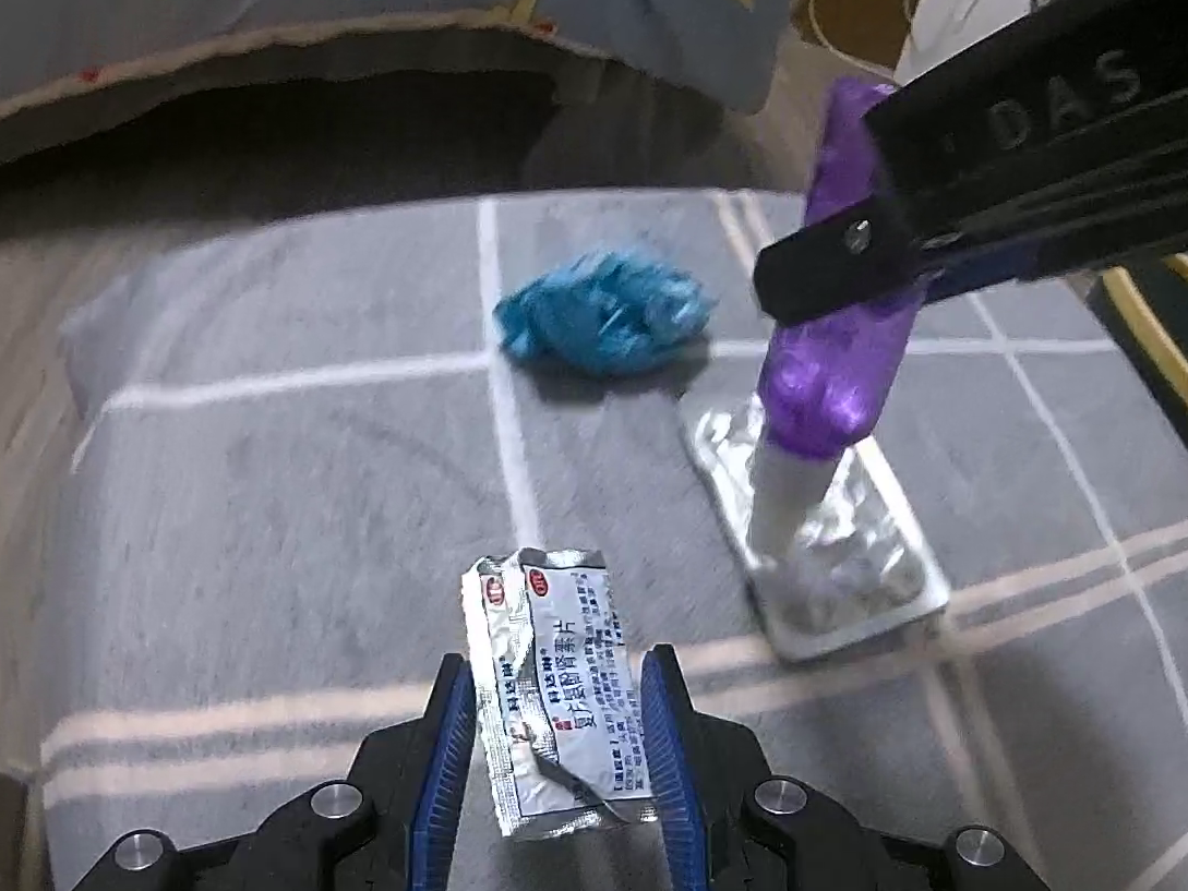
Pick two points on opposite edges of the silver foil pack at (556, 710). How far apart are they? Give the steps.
Actual size ≈ 5.5 cm
Opposite edges: (529, 547), (577, 829)
Size in the image = √((577 - 529)² + (829 - 547)²) = 286 px
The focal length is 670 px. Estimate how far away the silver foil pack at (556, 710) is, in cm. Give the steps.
Depth = focal length · actual size / size in the image = 670 · 5.5 / 286 = 12.9 cm
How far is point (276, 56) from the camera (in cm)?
54.1
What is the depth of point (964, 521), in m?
0.221
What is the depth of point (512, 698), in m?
0.121
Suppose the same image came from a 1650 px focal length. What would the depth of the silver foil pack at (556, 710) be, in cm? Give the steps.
Depth = focal length · actual size / size in the image = 1650 · 5.5 / 286 = 31.7 cm
